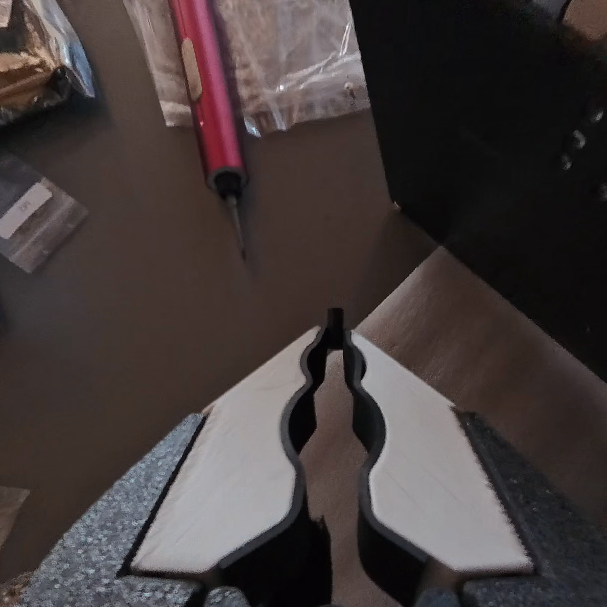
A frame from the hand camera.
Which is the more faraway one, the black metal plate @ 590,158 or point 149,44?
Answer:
point 149,44
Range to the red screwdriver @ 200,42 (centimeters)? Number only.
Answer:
22.1
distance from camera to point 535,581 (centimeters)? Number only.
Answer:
5.3
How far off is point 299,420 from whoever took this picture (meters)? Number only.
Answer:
0.097
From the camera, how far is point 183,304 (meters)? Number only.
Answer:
0.200
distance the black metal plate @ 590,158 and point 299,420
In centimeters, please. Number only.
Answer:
8.1
